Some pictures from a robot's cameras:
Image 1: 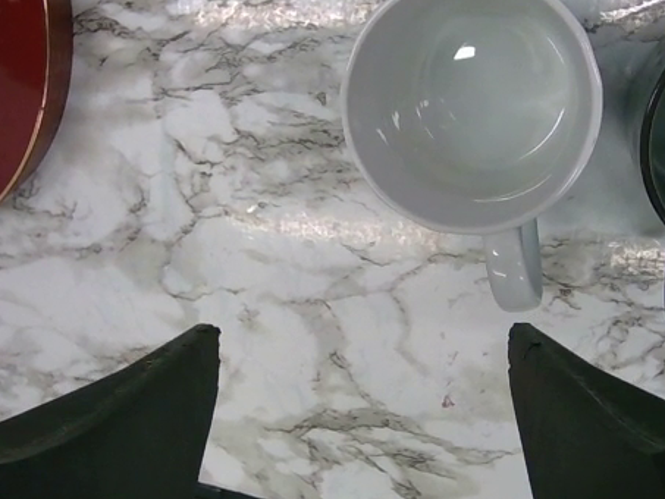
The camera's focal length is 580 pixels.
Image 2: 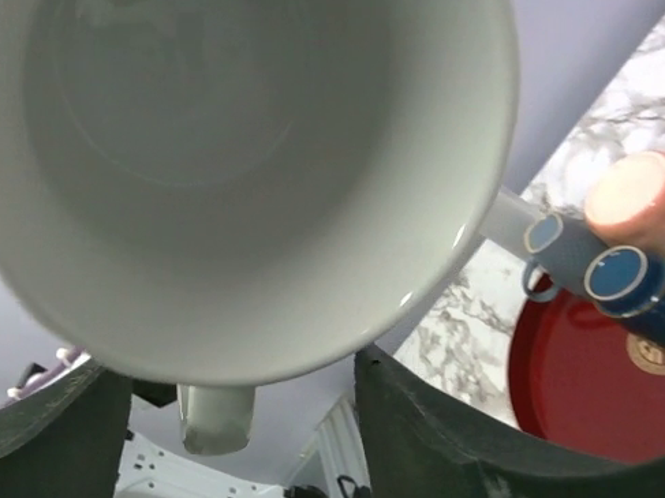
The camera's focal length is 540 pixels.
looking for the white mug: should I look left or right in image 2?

left

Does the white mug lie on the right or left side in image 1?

right

